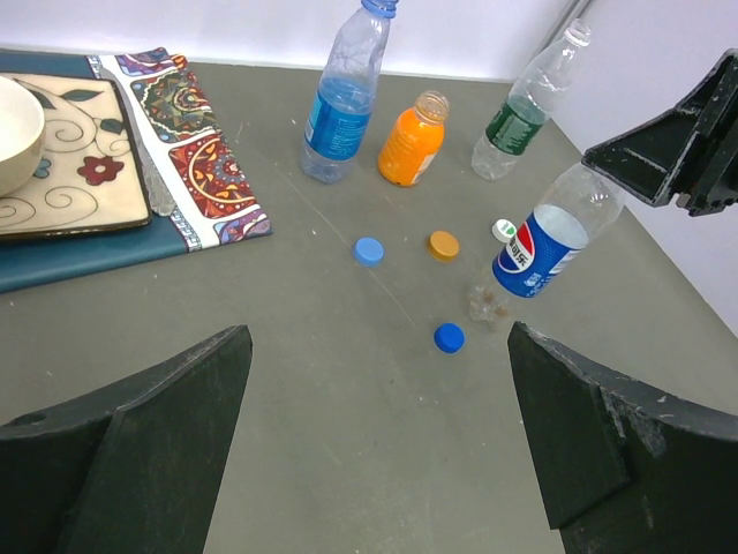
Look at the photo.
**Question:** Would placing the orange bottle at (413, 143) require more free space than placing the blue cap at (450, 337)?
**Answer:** yes

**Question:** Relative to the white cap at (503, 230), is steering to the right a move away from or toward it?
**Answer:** toward

